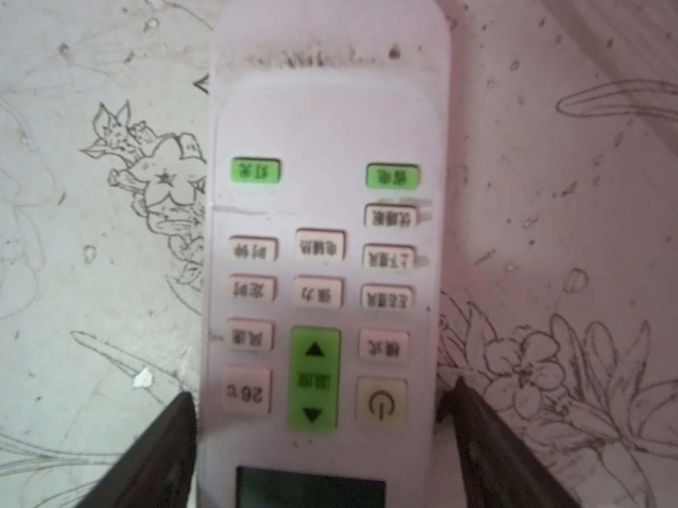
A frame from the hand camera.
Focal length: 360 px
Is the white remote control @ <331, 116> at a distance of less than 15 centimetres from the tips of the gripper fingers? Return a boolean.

True

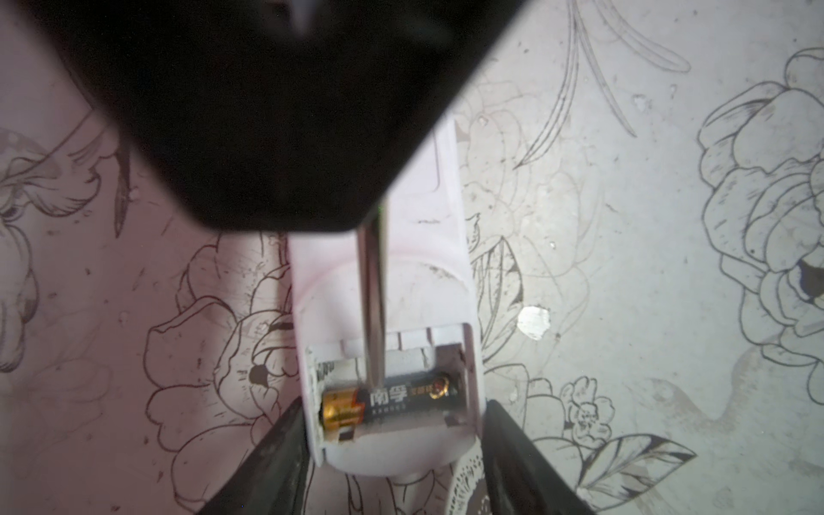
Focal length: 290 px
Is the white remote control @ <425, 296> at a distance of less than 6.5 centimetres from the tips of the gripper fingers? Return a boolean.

True

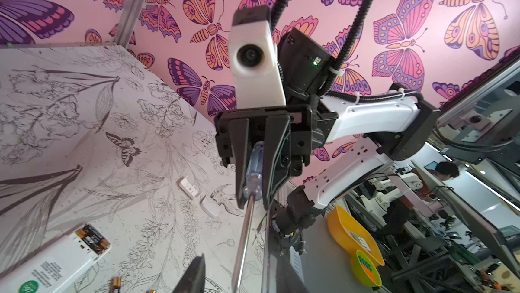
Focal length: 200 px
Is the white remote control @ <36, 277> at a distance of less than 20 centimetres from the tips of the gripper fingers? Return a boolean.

False

